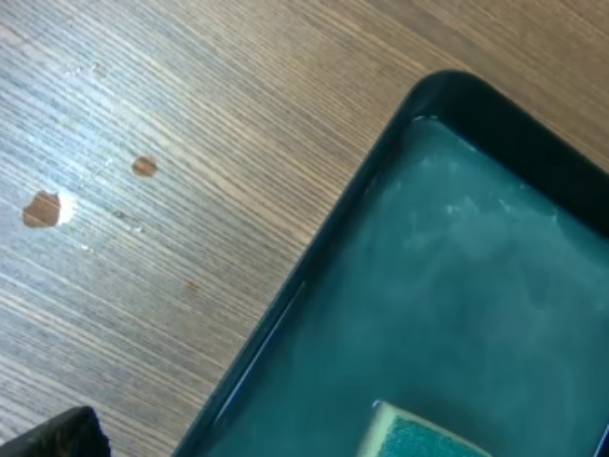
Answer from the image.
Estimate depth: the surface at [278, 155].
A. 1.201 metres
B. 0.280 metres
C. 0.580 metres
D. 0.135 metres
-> B
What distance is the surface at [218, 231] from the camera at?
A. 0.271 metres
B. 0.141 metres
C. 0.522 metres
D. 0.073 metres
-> A
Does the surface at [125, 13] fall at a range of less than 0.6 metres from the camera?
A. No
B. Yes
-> B
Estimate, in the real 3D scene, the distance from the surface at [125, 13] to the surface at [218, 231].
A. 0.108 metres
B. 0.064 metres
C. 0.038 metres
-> A
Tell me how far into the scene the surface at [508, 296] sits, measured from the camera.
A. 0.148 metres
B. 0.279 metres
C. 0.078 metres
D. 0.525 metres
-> B
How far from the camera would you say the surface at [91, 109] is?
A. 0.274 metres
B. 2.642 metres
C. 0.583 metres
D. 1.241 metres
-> A
